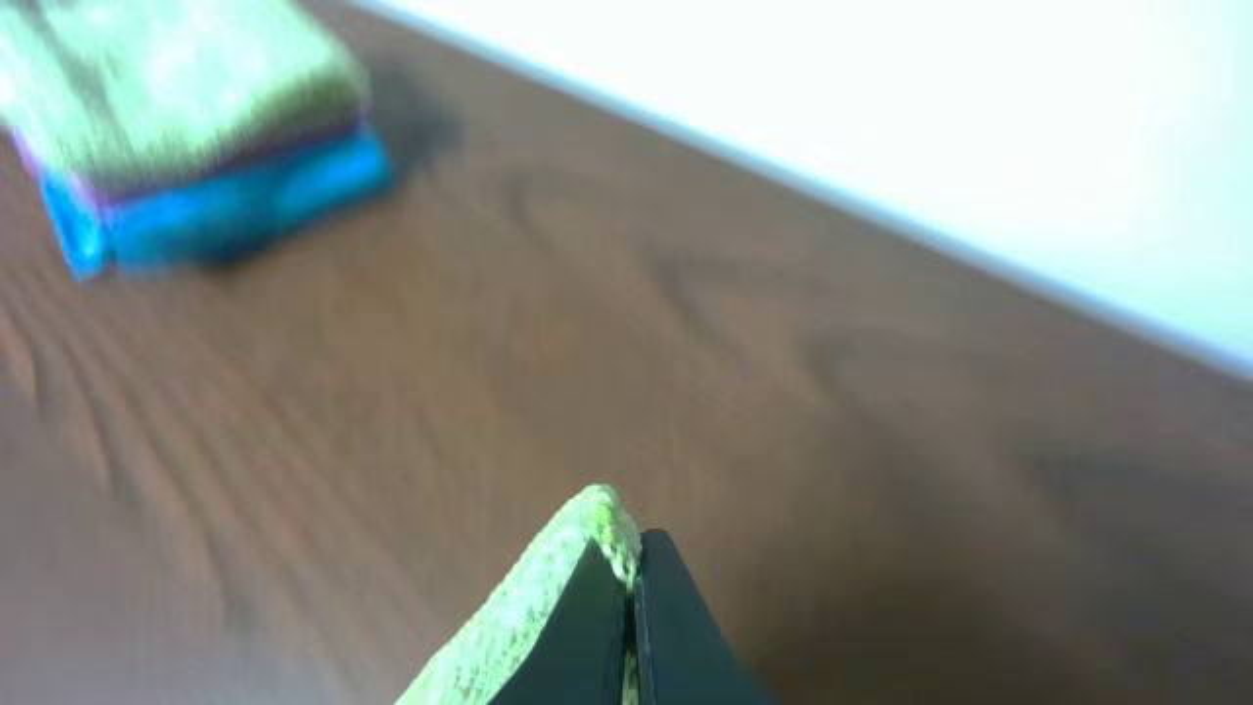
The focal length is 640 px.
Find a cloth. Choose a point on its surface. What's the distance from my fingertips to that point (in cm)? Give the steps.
Where the fingertips would meet: pixel (619, 583), depth ≈ 9.5 cm
Cloth: pixel (206, 222), depth ≈ 32.3 cm
Forward = object depth - fingertip depth = 32.3 - 9.5 = 22.8 cm
Right of the fingertips ≈ -21.2 cm
Down from the fingertips ≈ -10.0 cm
Total distance = √(forward² + right² + down²) = √(22.8² + (-21.2)² + (-10.0)²) = 32.7 cm
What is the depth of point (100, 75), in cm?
29.9
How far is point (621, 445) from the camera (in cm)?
28.3
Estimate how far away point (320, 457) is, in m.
0.286
